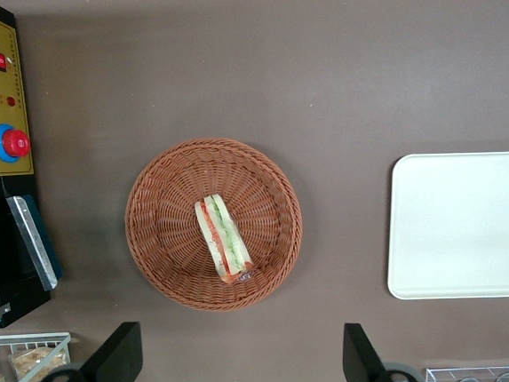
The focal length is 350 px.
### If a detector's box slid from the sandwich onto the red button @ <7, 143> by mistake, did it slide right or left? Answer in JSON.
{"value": "left"}

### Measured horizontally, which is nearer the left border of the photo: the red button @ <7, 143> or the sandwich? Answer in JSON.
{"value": "the red button"}

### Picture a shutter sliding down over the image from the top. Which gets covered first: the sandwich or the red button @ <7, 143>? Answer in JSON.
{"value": "the red button"}

